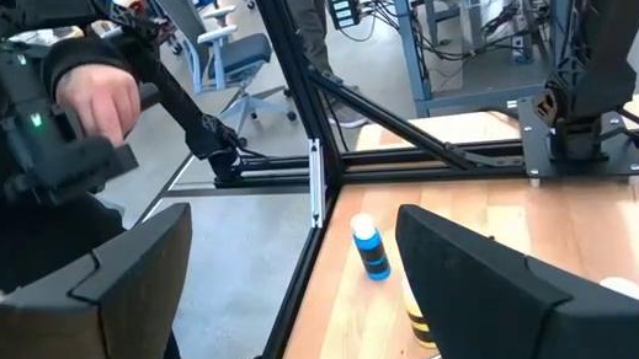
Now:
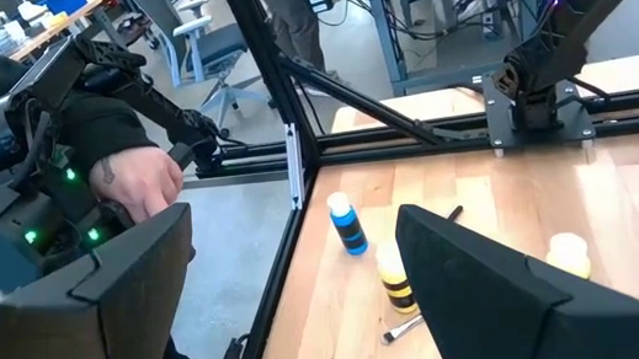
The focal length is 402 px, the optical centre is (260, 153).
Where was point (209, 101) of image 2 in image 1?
[229, 109]
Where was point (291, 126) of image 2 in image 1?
[315, 141]
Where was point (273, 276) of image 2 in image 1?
[289, 297]
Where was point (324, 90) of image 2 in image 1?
[350, 105]
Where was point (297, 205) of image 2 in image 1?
[317, 224]
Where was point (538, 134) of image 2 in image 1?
[579, 166]
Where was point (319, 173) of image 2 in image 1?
[342, 192]
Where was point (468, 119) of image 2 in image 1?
[503, 145]
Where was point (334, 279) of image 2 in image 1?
[353, 305]
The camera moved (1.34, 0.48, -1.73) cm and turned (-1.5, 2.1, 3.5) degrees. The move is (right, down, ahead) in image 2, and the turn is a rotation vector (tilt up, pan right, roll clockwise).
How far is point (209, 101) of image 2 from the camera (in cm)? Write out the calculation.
Match in image 1: (229, 109)
Lens distortion: small
With the camera's turn undone = (229, 109) rotated by (1.5, -2.1, -3.5) degrees = (211, 101)
Shift in x = 211 - 209 = 2 px, too small to triangulate
Depth ≈ 312.1 cm
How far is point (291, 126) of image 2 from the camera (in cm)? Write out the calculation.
Match in image 1: (315, 141)
Lens distortion: small
With the camera's turn undone = (315, 141) rotated by (1.5, -2.1, -3.5) degrees = (299, 128)
Shift in x = 299 - 291 = 8 px, too small to triangulate
Depth ≈ 71.2 cm
